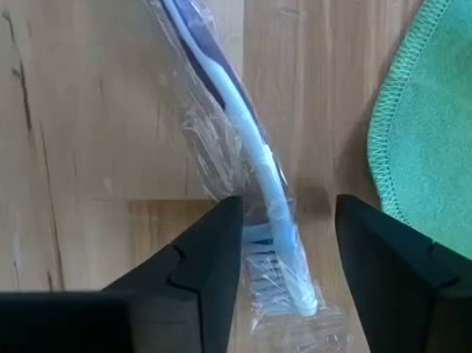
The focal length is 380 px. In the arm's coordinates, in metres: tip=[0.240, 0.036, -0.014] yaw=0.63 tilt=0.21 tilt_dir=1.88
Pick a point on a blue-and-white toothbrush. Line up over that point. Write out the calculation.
Blue-and-white toothbrush: at (283, 289)
Spot straight below the gripper: (295, 207)
Offset right in the picture: about -0.004 m
Offset up in the picture: about -0.019 m
Picture right, in the arm's axes = (cos(yaw), sin(yaw)) = (cos(0.63), sin(0.63)) = (0.808, 0.589)
Picture up, in the arm's axes = (-sin(yaw), cos(yaw)) = (-0.589, 0.808)
Move = offset right * picture right + offset up * picture up = -0.004 * (0.808, 0.589) + (-0.019) * (-0.589, 0.808) = (0.008, -0.018) m
Target = tip + move = (0.240, 0.036) + (0.008, -0.018) = (0.248, 0.018) m
Distance to move = sqrt(0.008^2 + (-0.018)^2) = 0.01970 m
Lined up already (within 0.02 m)? 0.01970 < 0.02, so yes
